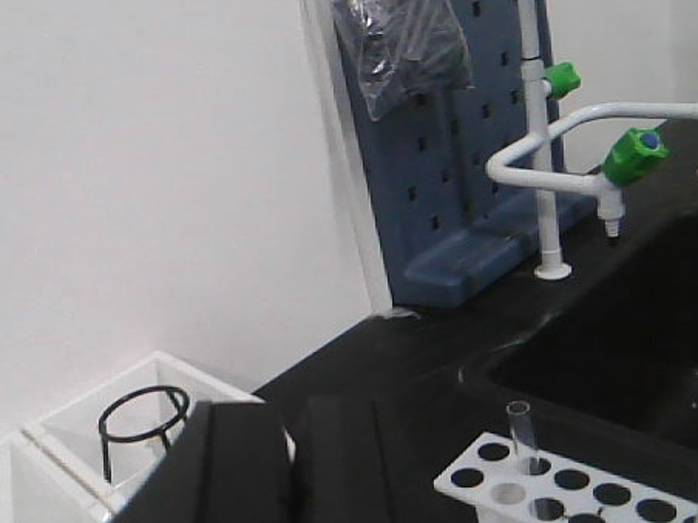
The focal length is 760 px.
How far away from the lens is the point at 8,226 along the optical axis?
26.11 inches

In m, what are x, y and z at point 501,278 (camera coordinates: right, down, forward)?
(0.202, 0.023, 1.031)

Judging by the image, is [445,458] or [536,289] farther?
[536,289]

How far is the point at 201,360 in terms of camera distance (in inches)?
32.98

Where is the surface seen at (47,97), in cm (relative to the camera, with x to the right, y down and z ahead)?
(-27.3, -14.9, 67.0)

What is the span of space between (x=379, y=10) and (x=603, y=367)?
53.4cm

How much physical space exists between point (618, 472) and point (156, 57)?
0.572m

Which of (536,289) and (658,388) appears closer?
(536,289)

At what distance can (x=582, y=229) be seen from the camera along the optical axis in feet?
3.678

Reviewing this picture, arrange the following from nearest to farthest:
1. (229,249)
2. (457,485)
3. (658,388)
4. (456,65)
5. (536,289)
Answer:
(457,485) → (229,249) → (456,65) → (536,289) → (658,388)

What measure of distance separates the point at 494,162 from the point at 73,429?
1.766 feet

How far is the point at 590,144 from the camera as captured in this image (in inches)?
53.33

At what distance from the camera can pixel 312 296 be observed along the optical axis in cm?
94.2

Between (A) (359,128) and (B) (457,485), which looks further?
(A) (359,128)

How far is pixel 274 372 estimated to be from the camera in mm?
916

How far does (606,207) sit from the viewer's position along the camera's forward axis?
77.9 centimetres

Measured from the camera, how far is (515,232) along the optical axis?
105.7cm

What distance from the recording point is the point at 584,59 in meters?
1.292

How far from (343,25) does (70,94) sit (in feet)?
1.047

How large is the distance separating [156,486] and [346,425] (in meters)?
0.030

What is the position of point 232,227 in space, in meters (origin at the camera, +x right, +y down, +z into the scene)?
(-0.131, -0.038, 0.838)

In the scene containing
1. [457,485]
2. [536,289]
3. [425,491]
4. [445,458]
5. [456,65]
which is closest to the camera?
[425,491]

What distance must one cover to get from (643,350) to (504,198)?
0.285 meters
